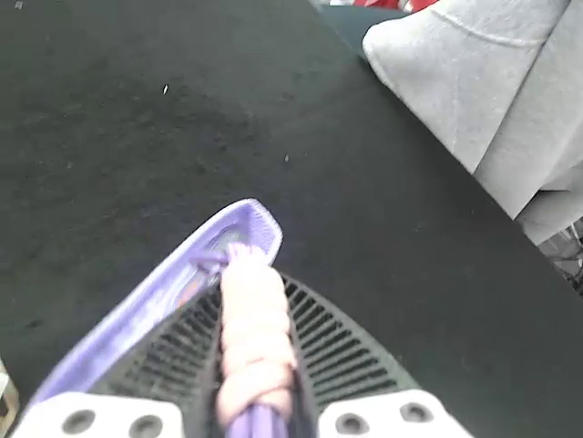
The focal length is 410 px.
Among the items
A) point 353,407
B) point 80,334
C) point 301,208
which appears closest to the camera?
point 353,407

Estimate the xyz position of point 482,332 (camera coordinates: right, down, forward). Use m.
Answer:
(0.190, 0.114, 0.403)

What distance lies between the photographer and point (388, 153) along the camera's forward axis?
1.555ft

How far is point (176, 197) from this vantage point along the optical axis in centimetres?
38.7

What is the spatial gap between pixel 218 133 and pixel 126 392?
0.369 metres

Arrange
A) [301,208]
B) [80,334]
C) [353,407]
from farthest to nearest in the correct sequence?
[301,208] > [80,334] > [353,407]

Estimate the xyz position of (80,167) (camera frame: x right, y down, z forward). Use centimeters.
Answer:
(-18.7, -4.3, 37.7)

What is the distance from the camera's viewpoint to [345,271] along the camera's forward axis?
0.397m

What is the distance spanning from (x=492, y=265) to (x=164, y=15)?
0.462 m

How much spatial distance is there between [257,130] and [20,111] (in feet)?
0.737

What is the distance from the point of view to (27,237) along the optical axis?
1.114ft

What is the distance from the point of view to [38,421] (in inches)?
2.78

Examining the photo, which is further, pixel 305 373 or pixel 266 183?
pixel 266 183

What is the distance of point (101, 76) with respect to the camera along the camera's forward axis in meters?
0.426

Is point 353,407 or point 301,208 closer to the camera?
point 353,407

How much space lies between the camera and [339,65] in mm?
521

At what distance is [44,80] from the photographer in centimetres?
40.8

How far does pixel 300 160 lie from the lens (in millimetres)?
440

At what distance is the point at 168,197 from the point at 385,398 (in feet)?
1.096

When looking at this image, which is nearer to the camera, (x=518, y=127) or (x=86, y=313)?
(x=86, y=313)

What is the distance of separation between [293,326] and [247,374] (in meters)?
0.019

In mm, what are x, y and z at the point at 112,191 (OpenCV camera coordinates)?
(-157, -21, 375)

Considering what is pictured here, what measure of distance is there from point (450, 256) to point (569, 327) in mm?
144
